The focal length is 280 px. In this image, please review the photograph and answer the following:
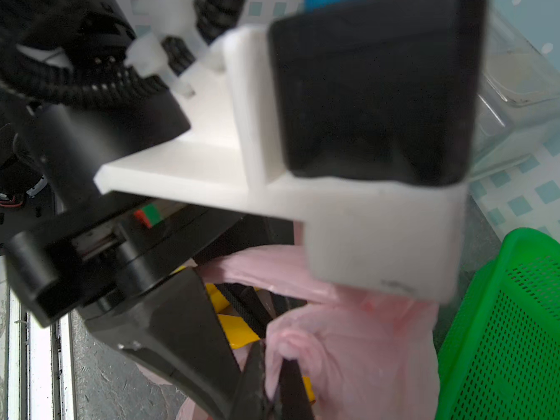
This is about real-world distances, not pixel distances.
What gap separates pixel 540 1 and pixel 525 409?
594 millimetres

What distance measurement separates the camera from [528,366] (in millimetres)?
460

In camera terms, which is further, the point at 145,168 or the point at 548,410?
the point at 548,410

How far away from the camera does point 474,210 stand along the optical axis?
58.1cm

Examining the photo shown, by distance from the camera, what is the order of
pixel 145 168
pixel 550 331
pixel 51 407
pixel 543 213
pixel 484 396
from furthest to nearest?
pixel 543 213 → pixel 550 331 → pixel 484 396 → pixel 51 407 → pixel 145 168

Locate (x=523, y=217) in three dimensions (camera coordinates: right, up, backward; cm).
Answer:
(46.6, -1.3, -56.3)

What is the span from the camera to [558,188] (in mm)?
508

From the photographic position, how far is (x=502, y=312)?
1.609 feet

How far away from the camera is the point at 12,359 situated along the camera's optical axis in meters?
0.30

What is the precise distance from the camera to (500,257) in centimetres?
41.5

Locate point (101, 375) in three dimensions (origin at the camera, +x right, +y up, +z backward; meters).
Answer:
(-0.203, -0.175, -0.311)

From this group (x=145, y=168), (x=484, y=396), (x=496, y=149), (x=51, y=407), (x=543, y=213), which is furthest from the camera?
(x=543, y=213)

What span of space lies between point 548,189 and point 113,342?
2.251ft

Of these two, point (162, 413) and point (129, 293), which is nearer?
point (129, 293)

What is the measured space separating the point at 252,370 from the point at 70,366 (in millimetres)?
345

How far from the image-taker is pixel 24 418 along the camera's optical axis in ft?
0.92

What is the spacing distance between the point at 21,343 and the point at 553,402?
2.377 ft

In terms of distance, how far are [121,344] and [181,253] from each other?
3.7cm

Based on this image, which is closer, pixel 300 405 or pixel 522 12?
pixel 300 405

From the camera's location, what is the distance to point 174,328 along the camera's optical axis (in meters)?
0.09

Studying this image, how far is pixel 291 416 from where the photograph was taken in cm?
6.6

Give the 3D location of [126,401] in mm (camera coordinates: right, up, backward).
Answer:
(-171, -199, -308)
